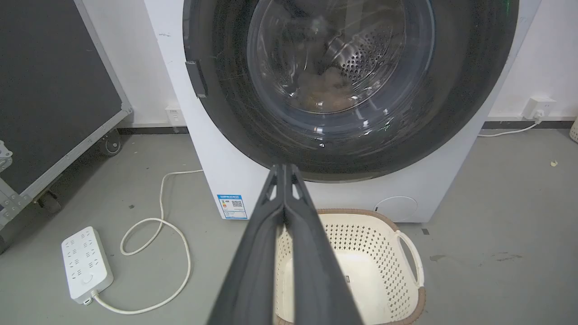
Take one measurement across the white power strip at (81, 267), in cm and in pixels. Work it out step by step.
Real span ≈ 11.1 cm
Edges: (66, 272), (106, 259)
Apparent span = √((106 − 66)² + (272 − 259)²) = 42 px
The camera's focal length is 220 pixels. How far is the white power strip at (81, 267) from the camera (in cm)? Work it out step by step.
Distance from the camera = focal length × real span / apparent span = 220 × 11.1 / 42 = 58.1 cm
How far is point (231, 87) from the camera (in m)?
0.396
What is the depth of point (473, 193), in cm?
73.7
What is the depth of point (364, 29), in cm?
37.2
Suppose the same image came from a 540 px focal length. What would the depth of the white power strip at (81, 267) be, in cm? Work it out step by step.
Distance from the camera = focal length × real span / apparent span = 540 × 11.1 / 42 = 142.7 cm
